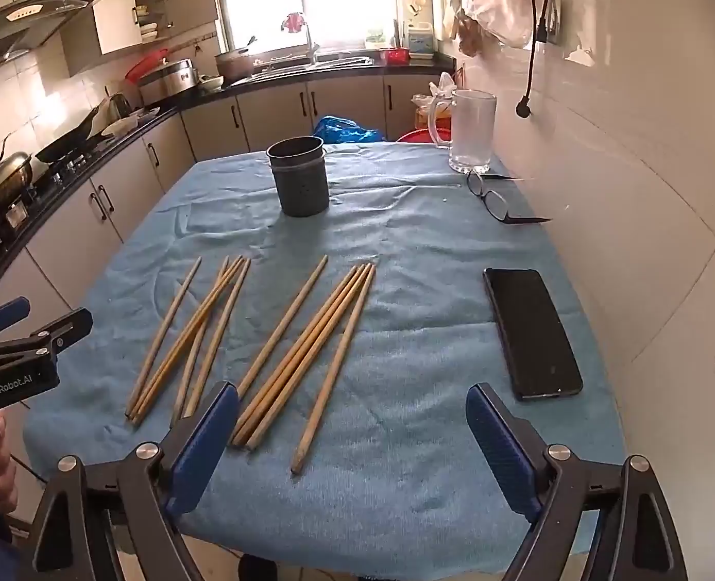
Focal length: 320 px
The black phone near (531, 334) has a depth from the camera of 28.0 cm.
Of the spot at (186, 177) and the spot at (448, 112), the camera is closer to the spot at (186, 177).
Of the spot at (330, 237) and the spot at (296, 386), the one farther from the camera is the spot at (330, 237).
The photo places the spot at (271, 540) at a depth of 17.5 cm.
